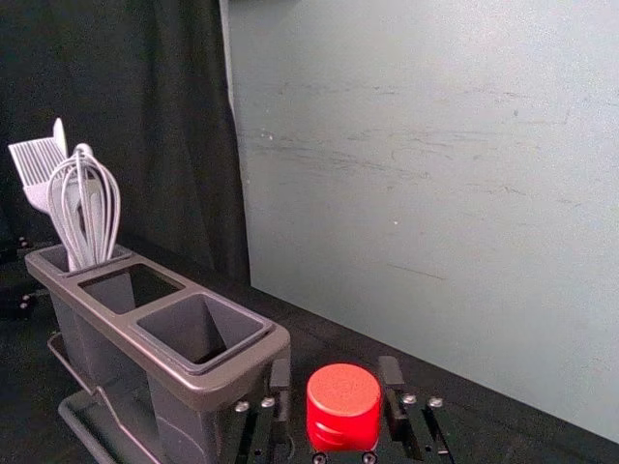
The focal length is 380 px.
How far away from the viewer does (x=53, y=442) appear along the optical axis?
0.325 m

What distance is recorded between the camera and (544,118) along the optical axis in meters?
0.531

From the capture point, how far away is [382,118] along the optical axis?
2.239ft

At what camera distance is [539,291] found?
0.598 meters

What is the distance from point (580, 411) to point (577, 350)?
110 millimetres

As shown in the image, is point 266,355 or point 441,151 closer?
point 266,355

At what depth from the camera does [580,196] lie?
0.530 m

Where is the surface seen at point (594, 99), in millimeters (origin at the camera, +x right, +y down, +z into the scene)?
(372, -175, 492)

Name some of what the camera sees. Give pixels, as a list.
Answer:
- red cap (342, 401)

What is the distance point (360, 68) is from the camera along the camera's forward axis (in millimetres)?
681

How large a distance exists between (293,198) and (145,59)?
429 millimetres

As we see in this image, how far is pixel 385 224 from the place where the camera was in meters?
0.739

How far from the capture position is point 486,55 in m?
0.554

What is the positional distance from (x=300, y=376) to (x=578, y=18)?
55.5cm

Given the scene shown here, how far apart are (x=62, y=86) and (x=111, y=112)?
3.74 inches

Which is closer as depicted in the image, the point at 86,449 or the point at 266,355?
the point at 266,355

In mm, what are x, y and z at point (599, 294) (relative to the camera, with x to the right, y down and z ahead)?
(421, 89, 547)
